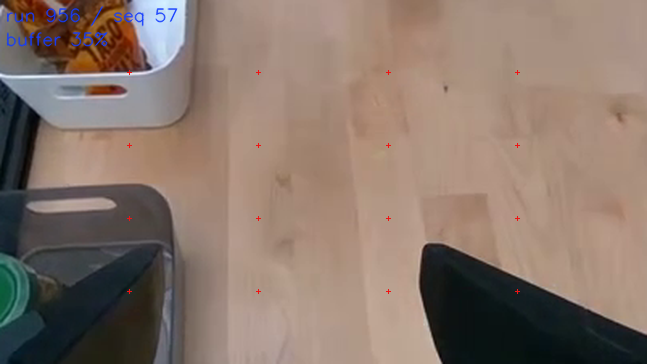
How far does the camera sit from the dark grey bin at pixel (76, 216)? 34 cm
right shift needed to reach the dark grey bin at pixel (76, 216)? no
